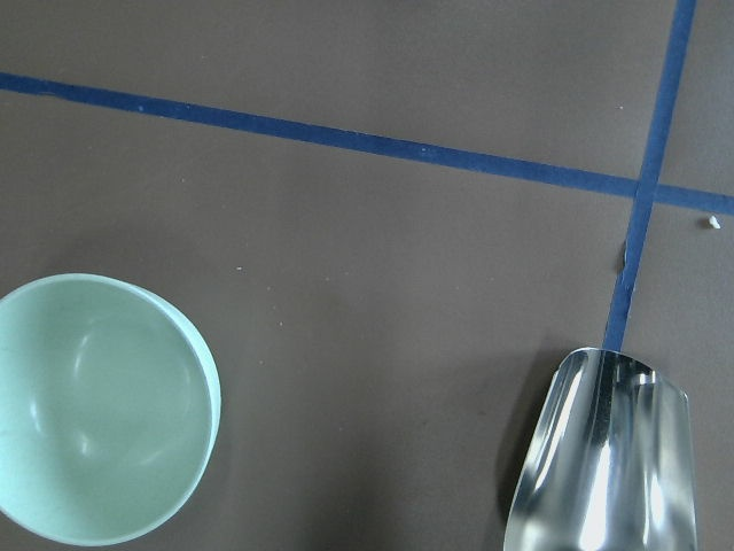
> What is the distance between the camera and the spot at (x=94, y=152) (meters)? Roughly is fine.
About 0.31 m
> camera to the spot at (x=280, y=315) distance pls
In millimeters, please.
About 307 mm
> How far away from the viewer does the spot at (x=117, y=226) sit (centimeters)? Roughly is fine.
About 31 cm
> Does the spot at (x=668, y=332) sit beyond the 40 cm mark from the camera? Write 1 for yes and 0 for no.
0
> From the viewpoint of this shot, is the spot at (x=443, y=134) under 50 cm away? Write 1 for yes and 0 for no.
1
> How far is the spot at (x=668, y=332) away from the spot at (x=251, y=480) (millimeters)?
About 251 mm
